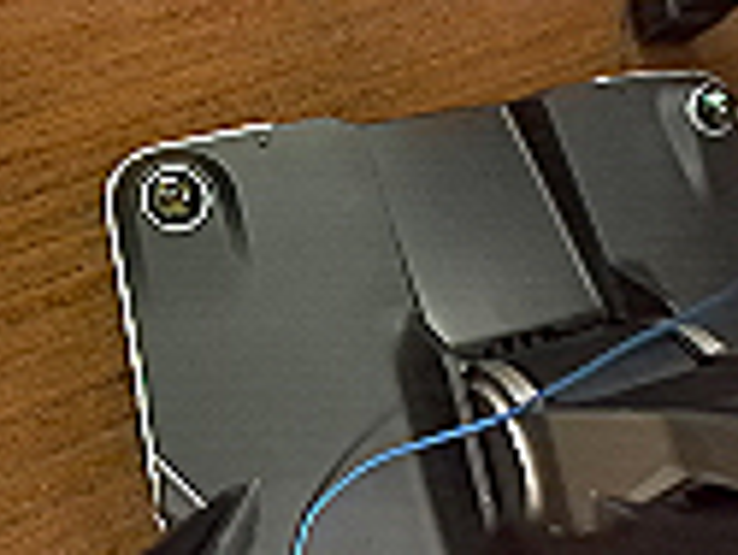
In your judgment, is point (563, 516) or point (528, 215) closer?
point (563, 516)

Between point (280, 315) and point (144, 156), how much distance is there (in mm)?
176

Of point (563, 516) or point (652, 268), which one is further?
point (652, 268)

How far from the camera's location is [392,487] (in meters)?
0.407

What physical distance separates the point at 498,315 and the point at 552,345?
0.283 ft

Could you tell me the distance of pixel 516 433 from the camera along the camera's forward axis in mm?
357

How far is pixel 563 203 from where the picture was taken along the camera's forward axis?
535mm

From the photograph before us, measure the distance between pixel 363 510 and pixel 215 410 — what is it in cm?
13.4

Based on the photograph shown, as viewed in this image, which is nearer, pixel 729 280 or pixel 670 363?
pixel 670 363

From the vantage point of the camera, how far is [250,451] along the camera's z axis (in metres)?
0.397

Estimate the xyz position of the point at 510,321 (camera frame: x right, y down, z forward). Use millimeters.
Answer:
(127, 40, 492)

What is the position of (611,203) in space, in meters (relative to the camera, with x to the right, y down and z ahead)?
(0.230, -0.071, 0.528)

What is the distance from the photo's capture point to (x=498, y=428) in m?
0.365

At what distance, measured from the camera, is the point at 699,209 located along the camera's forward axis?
1.810 ft

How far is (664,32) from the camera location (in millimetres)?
647

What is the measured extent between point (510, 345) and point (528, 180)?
0.576 feet

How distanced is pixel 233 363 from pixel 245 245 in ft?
0.316

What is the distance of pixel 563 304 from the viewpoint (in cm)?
51.0

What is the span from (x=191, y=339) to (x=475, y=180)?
0.310m

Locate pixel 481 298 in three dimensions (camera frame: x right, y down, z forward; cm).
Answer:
(10.1, 1.9, 49.5)

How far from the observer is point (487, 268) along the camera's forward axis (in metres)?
0.507
